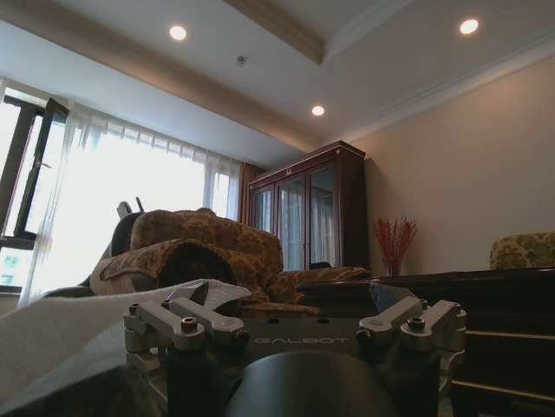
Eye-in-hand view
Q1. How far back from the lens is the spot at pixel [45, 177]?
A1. Around 3.46 m

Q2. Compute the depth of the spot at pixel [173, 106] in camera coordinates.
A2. Around 3.52 m

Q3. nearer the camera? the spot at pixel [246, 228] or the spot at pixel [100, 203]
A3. The spot at pixel [246, 228]

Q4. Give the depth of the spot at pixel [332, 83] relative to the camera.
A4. Around 3.35 m

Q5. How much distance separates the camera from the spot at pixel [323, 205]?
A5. Around 3.61 m

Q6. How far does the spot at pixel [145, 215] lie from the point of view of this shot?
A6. Around 1.84 m

